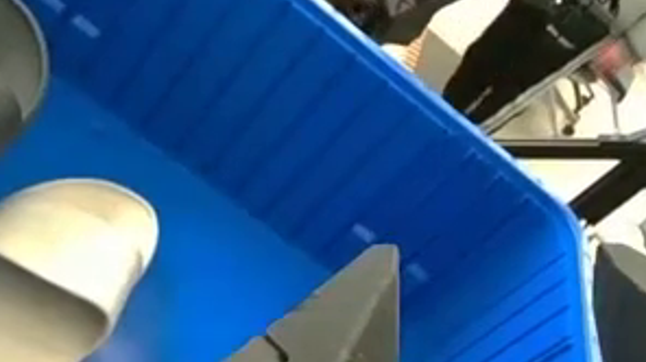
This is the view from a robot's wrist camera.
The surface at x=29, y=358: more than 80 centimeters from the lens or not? nope
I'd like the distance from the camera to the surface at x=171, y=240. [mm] 593 millimeters
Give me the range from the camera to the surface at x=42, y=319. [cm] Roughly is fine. 44 centimeters
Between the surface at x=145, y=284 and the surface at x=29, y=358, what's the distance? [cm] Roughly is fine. 13 centimeters
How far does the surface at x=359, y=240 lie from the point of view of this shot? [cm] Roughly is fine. 66 centimeters
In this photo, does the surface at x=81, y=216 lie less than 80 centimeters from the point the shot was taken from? yep
